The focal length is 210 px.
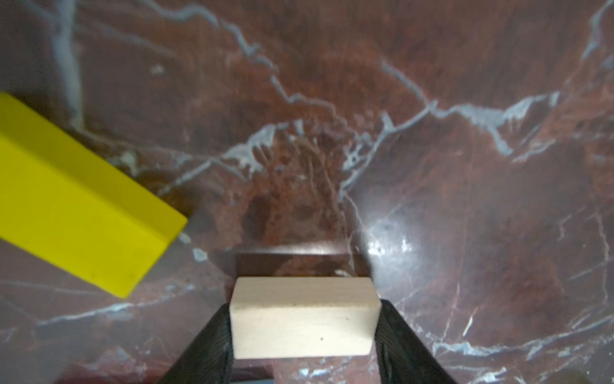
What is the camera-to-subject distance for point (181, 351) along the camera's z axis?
0.108 metres

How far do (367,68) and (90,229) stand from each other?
0.096 m

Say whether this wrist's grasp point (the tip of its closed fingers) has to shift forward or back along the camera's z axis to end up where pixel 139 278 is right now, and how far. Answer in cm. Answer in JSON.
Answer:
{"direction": "back", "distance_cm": 2.3}

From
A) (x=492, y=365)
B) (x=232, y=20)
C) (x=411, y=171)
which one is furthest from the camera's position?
(x=492, y=365)

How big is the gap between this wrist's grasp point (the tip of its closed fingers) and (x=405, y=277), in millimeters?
49

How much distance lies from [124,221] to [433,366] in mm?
98

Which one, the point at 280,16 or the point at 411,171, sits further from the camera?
the point at 411,171

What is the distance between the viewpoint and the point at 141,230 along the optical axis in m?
0.066

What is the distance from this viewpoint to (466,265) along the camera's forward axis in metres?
0.101

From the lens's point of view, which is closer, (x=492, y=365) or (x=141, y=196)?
(x=141, y=196)

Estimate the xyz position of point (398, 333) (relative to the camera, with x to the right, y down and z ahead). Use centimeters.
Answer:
(3.2, 4.6, 7.3)

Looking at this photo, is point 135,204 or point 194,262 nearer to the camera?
point 135,204

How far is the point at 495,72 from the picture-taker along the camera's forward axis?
0.231 feet

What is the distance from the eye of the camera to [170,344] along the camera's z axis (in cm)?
10.5

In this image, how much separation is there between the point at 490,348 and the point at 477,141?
0.404 feet

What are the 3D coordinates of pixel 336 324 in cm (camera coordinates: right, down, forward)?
(1.3, 5.0, 8.6)

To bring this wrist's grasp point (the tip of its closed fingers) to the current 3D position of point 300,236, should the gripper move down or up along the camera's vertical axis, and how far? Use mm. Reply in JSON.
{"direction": "up", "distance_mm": 33}

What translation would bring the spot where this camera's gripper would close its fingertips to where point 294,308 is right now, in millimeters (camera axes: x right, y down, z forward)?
(-4, -9, -13)

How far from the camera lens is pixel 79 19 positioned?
0.058 m

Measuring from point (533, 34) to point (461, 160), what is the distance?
4.0 centimetres

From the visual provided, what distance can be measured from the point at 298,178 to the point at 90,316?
110mm

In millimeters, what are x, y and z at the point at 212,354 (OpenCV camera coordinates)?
(-31, 52, 72)

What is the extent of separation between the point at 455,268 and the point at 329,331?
65mm

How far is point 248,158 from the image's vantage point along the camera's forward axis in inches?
2.94

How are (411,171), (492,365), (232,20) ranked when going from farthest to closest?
1. (492,365)
2. (411,171)
3. (232,20)

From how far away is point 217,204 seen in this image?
8.0cm

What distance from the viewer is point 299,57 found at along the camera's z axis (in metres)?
0.065
